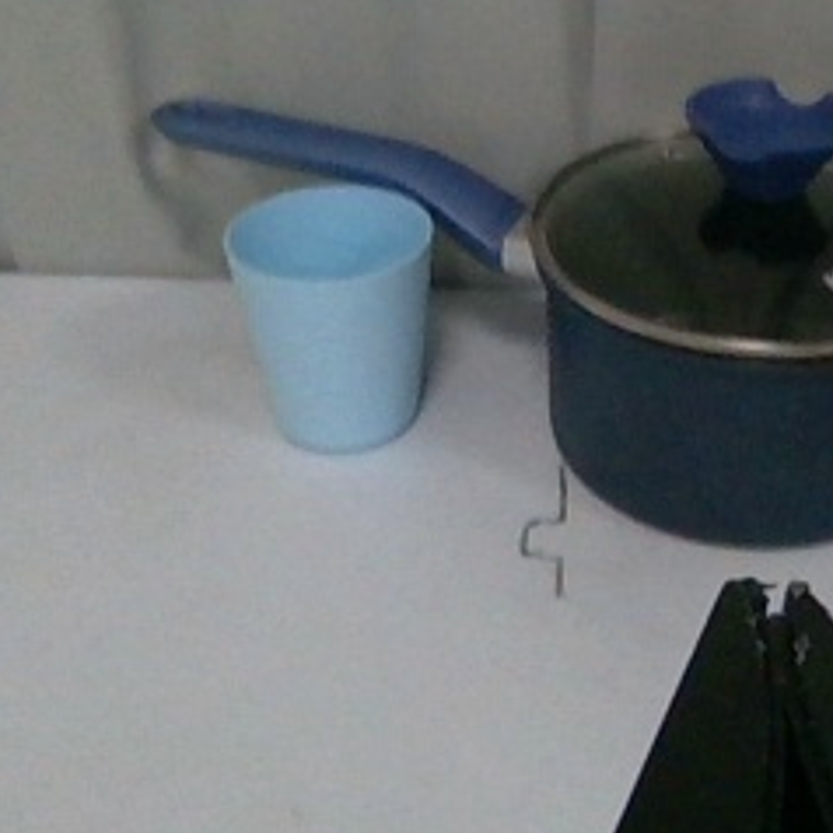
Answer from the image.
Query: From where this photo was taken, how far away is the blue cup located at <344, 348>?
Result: 0.510 m
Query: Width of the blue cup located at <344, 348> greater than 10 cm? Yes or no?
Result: no
